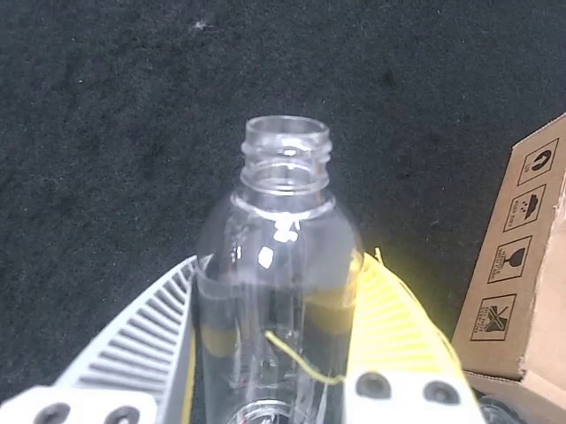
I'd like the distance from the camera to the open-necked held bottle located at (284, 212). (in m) about 0.103 m
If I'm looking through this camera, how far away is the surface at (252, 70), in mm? about 237 mm
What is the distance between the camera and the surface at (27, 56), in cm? about 21.5 cm
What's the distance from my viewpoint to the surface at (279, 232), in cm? about 10.1 cm
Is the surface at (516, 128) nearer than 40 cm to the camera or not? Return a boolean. true
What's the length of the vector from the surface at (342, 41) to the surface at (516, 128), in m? about 0.125 m
